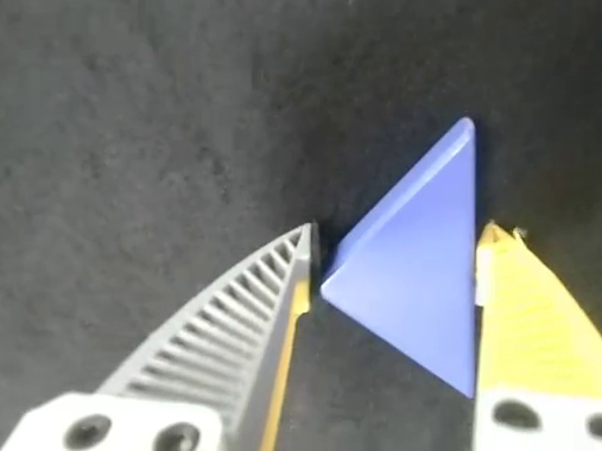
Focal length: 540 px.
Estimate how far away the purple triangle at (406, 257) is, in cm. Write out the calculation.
Actual size: about 2.7 cm
Endpoints: (334, 257), (473, 257)
Size in the image = 473 - 334 = 139 px
Distance = focal length * actual size / size in the image = 540 * 2.7 / 139 = 10.5 cm
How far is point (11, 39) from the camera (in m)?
0.093
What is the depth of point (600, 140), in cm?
10.0
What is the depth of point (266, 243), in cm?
11.1
